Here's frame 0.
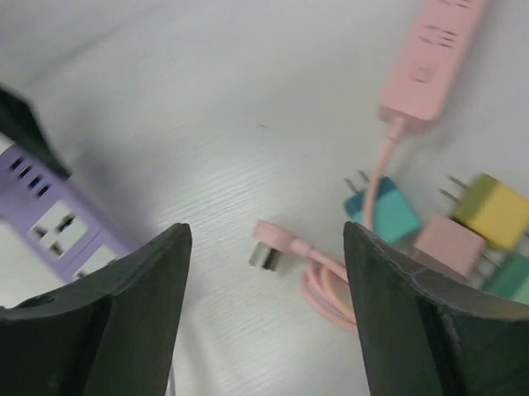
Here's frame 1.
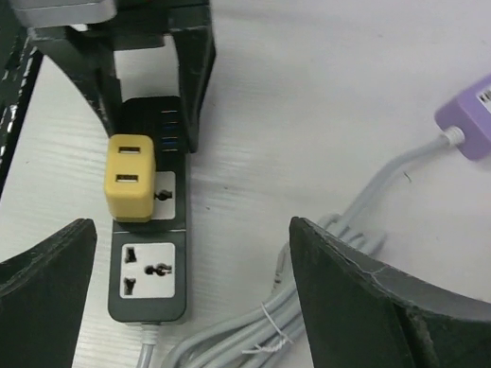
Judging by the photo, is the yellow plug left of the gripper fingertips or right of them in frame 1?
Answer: Left.
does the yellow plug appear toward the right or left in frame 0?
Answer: Right.
